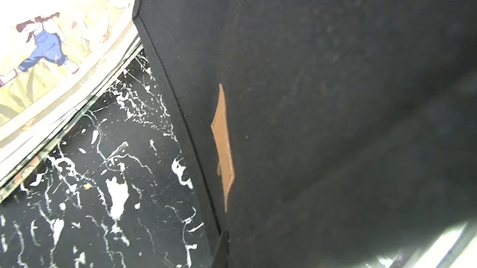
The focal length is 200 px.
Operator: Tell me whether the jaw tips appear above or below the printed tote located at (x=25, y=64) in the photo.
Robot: Below.
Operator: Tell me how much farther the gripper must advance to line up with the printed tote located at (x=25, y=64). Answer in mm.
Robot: 195
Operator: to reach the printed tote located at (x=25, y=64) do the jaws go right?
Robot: No.
